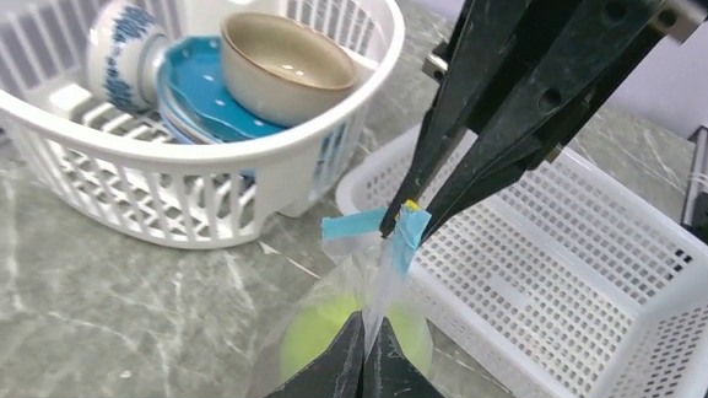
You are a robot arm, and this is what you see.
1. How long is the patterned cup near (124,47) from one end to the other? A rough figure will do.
Roughly 103 millimetres.
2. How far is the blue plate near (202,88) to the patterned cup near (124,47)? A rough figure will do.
Around 82 millimetres, point to point.
